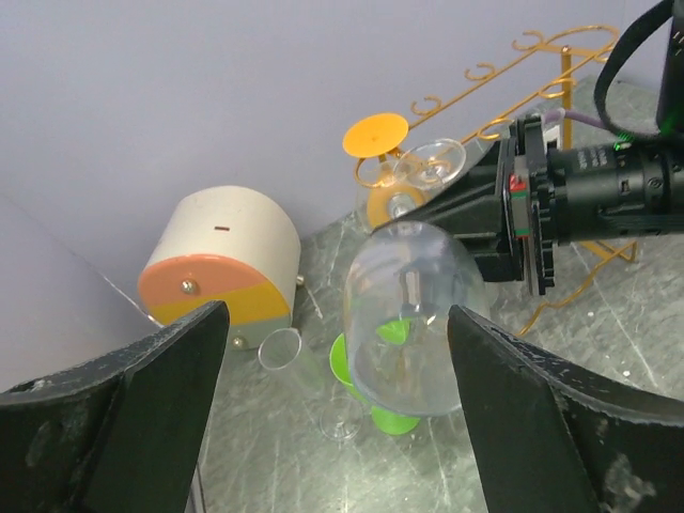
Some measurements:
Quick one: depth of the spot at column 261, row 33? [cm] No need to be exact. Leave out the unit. 66
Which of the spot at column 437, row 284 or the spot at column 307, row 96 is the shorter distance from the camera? spot at column 437, row 284
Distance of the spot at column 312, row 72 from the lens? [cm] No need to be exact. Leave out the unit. 72
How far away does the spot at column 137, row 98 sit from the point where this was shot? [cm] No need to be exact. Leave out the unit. 64
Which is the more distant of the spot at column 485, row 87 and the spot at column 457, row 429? spot at column 485, row 87
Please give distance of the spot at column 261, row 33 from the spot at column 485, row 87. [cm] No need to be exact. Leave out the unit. 49
